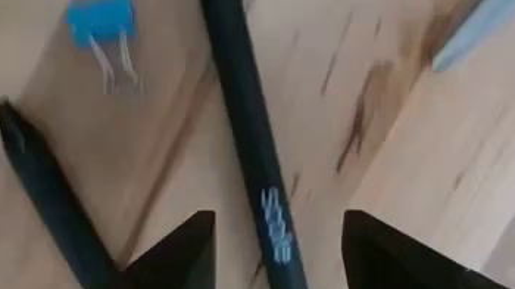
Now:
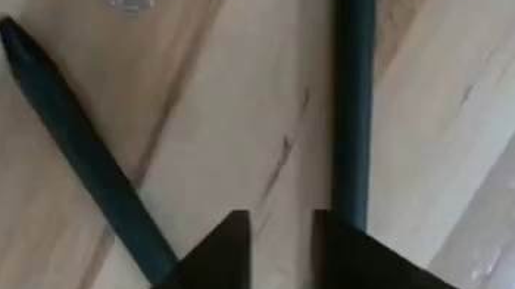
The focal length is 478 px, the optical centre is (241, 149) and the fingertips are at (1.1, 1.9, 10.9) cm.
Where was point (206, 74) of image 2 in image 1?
[196, 155]
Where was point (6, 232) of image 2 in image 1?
out of view
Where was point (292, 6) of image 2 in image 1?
[285, 90]
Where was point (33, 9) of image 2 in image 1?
[32, 92]
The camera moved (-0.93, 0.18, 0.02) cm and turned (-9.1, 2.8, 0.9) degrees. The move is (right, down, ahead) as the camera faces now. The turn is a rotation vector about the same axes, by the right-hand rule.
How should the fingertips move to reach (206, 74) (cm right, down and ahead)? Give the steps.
Same point in image 1: (196, 155)
Lens distortion: small
Without the rotation = (196, 155) rotated by (9.1, -2.8, -0.9) degrees = (171, 79)
Shift in x = 171 − 206 = -35 px
Pixels from centre = 171 − 241 = -70 px
Depth = (focal length × move right − pixels from centre × move ahead) ÷ shift = (478 × (-0.93) − (-70) × 0.02) ÷ (-35) = (-444.54 − (-1.4)) ÷ (-35) = -443.14 ÷ (-35) = 12.7 cm
Right of the camera = (x − centre x) × depth ÷ focal length = (206 − 241) × 12.7 ÷ 478 = -0.9 cm
Down from the camera = (y − centre y) × depth ÷ focal length = (74 − 149) × 12.7 ÷ 478 = -2.0 cm
Offset = (right, down, depth) − fingertips = (-0.9, -2.0, 12.7) − (1.1, 1.9, 10.9) = (-2.0, -3.9, 1.8) cm
Between the fingers? no
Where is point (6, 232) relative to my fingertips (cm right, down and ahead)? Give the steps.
Same point in image 1: out of view, so can't triangulate
Estimated depth ≈ 12.8 cm
Right of the camera = (x − centre x) × depth ÷ focal length = (6 − 241) × 12.8 ÷ 478 = -6.3 cm
Down from the camera = (y − centre y) × depth ÷ focal length = (232 − 149) × 12.8 ÷ 478 = 2.2 cm
Offset = (right, down, depth) − fingertips = (-6.3, 2.2, 12.8) − (1.1, 1.9, 10.9) = (-7.4, 0.3, 1.9) cm
Between the fingers? no
